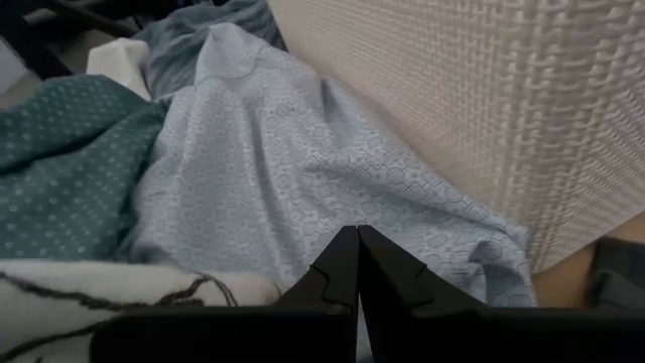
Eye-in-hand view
Seen from the camera, the light blue garment at pixel column 303, row 151 lies at a depth of 6.1 inches.
The camera is separated from the spot at column 160, row 140 by 9.3 inches.
As far as I can tell, the spot at column 146, row 81 is 18.7 inches from the camera.
Looking through the camera, the spot at column 242, row 116 is about 8.3 inches away.
The spot at column 172, row 62 sits 18.6 inches from the camera.
The depth of the spot at column 406, row 259 is 3.1 inches.
